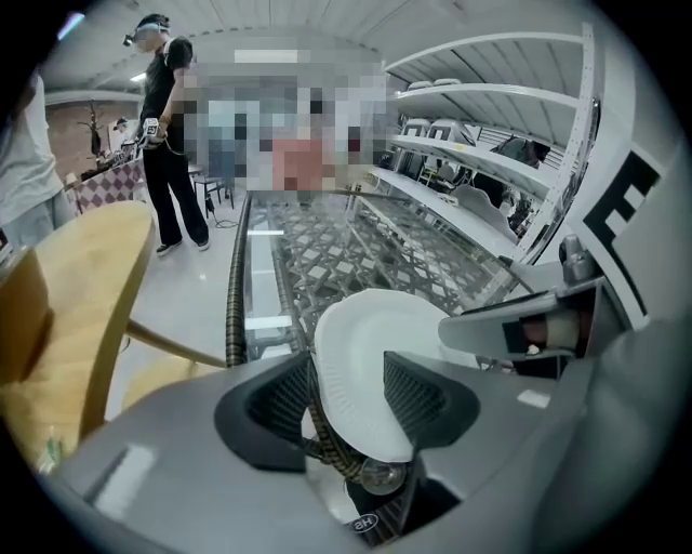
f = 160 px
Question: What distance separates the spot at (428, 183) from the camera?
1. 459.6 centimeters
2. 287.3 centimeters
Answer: 2.

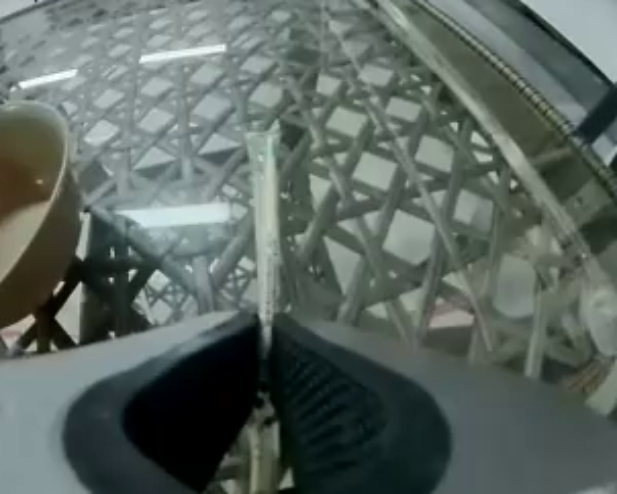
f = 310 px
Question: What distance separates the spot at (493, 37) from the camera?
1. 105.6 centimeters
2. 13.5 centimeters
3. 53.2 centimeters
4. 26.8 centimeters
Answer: 1.

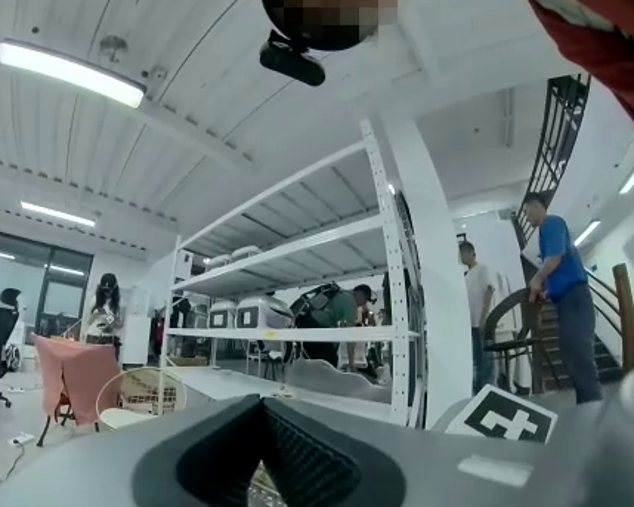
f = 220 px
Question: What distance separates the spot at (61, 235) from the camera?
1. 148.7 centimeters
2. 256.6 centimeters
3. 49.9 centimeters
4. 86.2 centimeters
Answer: 2.

